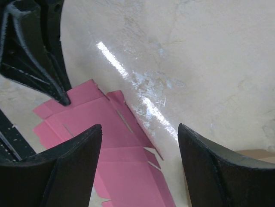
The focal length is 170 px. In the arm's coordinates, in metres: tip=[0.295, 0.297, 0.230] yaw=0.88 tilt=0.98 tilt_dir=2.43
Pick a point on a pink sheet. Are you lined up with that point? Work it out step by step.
Pink sheet: at (124, 159)
Going straight down, the gripper lands at: (138, 126)
Error right in the image: about -0.016 m
Error up in the image: about -0.045 m
Image right, in the arm's axes = (cos(yaw), sin(yaw)) = (cos(0.88), sin(0.88)) = (0.637, 0.771)
Image up, in the arm's axes = (-sin(yaw), cos(yaw)) = (-0.771, 0.637)
Move = error right * image right + error up * image up = -0.016 * (0.637, 0.771) + (-0.045) * (-0.771, 0.637) = (0.025, -0.041) m
Goal = tip + move = (0.295, 0.297) + (0.025, -0.041) = (0.320, 0.256) m
Length of the move = sqrt(0.025^2 + (-0.041)^2) = 0.048 m
Lined up (within 0.02 m)? 0.048 >= 0.02, so no
